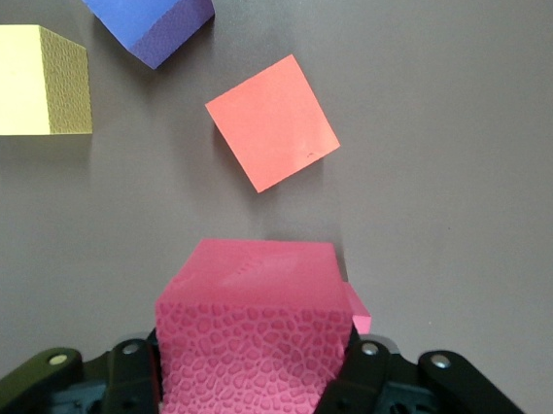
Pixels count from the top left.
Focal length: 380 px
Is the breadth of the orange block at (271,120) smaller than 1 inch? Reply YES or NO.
NO
